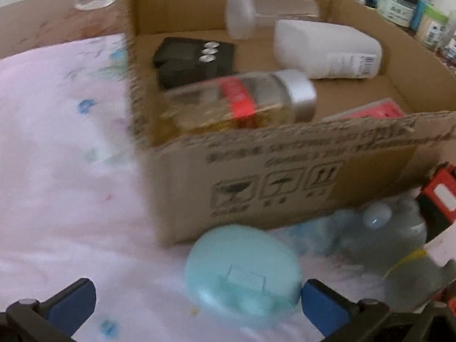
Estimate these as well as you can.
- Do you know how wide the pale blue round plastic case at x=243, y=275 is?
- Roughly 0.055 metres.
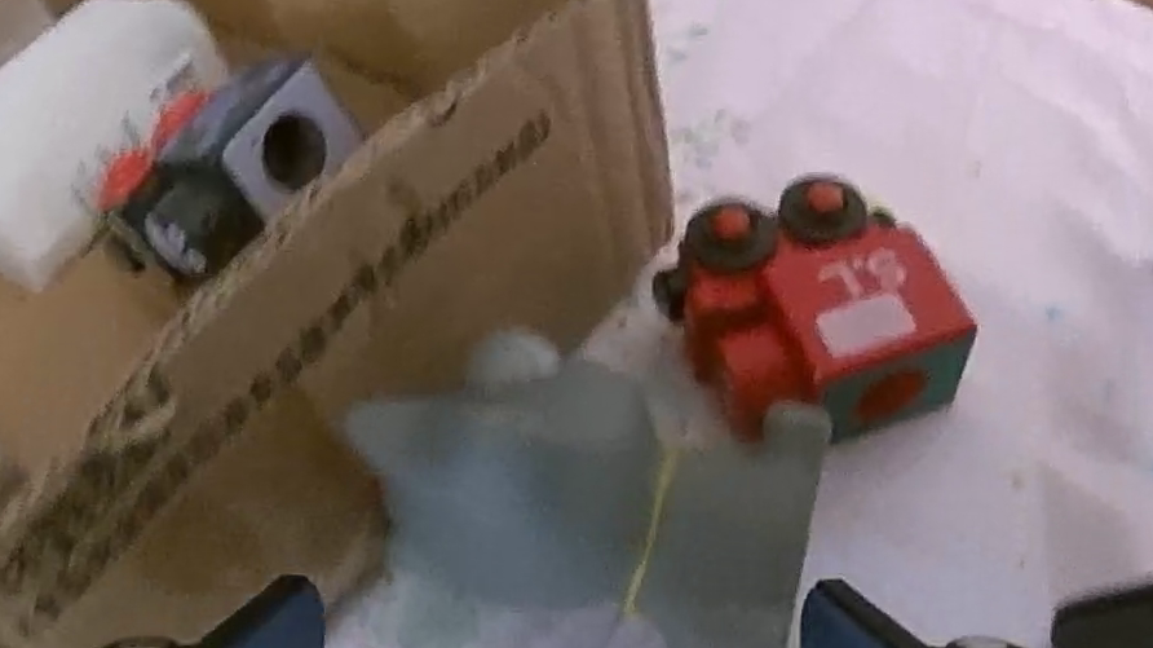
- Do you know how wide the red toy train at x=821, y=299 is?
- Roughly 0.053 metres.
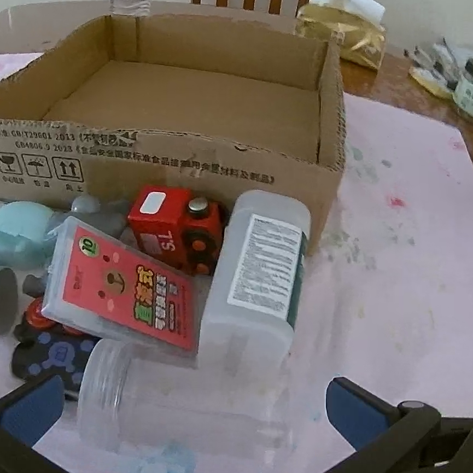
- Do you know how wide the white container at x=247, y=322 is?
- Roughly 0.039 metres.
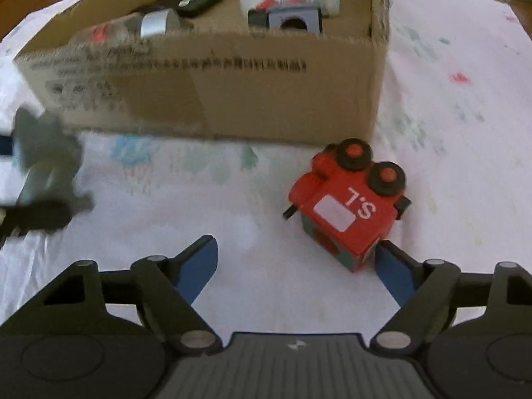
- Do you know how wide the red toy car at x=351, y=199 is?
- Roughly 0.049 metres.
